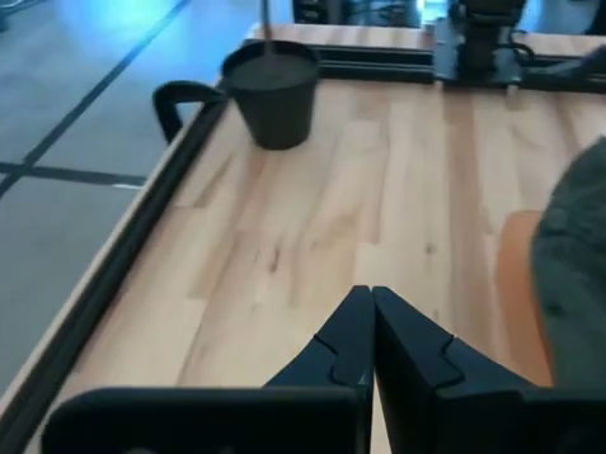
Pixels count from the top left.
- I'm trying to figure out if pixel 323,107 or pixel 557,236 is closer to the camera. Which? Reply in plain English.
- In this photo, of pixel 323,107 and pixel 557,236, the one closer to the camera is pixel 557,236.
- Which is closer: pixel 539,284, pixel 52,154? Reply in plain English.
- Between pixel 52,154 and pixel 539,284, the nearer to the camera turns out to be pixel 539,284.
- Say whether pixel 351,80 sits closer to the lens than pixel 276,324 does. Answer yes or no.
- no
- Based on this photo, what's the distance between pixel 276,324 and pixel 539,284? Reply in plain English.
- From pixel 276,324 to pixel 539,284 it is 22 cm.
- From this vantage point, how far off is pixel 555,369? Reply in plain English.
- By my estimate, pixel 555,369 is 25 cm from the camera.
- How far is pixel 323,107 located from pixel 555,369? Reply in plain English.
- The estimated distance from pixel 555,369 to pixel 323,107 is 46 cm.
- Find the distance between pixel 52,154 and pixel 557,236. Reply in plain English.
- The actual distance between pixel 52,154 and pixel 557,236 is close to 217 cm.
